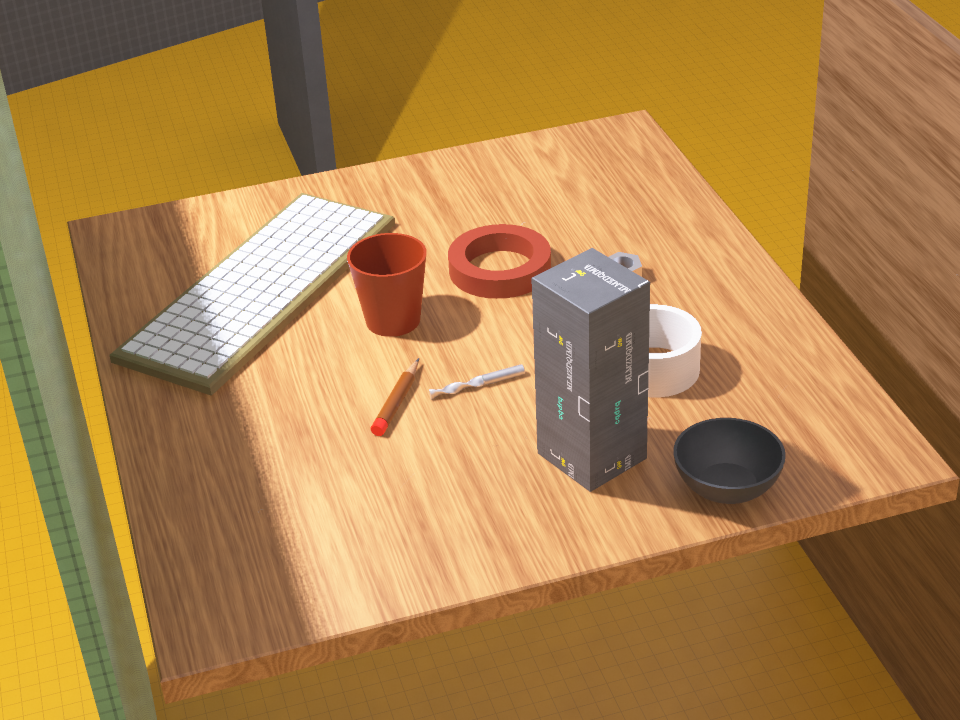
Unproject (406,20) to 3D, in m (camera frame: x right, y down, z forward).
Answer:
(-0.189, -0.872, 4.190)

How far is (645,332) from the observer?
1.449m

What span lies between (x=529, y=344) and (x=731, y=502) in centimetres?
32.5

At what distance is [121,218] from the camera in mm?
1938

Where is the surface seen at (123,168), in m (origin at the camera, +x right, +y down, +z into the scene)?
(-0.795, -0.427, 3.640)

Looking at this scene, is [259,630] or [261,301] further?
[261,301]

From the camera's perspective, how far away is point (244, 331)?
171.0cm

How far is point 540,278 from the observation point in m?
1.431

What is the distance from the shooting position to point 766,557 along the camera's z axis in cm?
255.5

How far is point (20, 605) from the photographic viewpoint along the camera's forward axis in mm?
2546

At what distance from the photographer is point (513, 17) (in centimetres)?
417.5

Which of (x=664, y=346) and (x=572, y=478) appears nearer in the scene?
(x=572, y=478)

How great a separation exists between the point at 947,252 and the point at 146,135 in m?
2.289

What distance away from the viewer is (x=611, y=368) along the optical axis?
1.441m

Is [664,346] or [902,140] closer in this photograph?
[664,346]

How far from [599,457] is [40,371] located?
1.719 feet

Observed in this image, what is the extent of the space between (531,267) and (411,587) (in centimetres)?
47.5
